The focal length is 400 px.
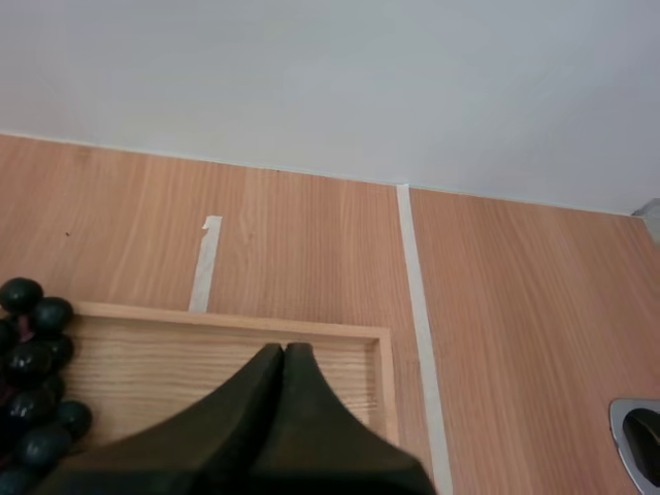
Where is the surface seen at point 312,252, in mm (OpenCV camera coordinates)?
(-16, 1, 321)

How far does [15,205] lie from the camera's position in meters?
0.291

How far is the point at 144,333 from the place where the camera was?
0.252 meters

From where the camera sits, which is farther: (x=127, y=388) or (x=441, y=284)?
(x=441, y=284)

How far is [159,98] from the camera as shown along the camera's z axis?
29.6 centimetres

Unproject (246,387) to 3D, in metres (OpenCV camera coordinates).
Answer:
(-0.018, 0.029, 0.084)

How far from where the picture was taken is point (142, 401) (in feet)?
0.762

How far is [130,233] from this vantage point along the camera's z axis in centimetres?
29.7

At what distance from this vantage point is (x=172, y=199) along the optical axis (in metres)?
0.321

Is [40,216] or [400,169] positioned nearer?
[40,216]

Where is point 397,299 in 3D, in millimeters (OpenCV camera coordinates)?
(51, 38, 313)

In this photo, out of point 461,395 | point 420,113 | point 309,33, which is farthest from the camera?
point 420,113

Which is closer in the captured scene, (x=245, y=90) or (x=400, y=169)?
(x=245, y=90)

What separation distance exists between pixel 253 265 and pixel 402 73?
17.7 cm

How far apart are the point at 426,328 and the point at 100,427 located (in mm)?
221

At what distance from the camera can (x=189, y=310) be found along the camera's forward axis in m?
0.276

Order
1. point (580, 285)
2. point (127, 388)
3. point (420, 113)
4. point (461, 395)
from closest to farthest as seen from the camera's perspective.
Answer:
point (127, 388) < point (461, 395) < point (420, 113) < point (580, 285)

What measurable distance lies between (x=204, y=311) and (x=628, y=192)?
0.414 m

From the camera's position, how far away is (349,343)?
0.901 ft

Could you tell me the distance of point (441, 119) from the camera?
31.7 cm

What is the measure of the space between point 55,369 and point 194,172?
0.183m

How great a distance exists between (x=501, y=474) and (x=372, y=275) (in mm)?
161

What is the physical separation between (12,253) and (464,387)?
329 mm
